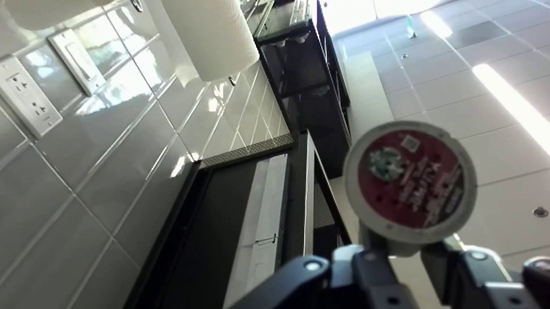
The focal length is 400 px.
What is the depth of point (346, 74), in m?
3.736
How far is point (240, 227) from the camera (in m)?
0.785
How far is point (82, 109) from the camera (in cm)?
69.3
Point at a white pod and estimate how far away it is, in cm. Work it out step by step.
Location: (411, 181)
Endpoints: (383, 123), (438, 240)
Apparent size = √((438 - 383)² + (240 - 123)²) = 129 px
Actual size ≈ 4.5 cm
Depth = focal length · actual size / apparent size = 400 · 4.5 / 129 = 14.0 cm
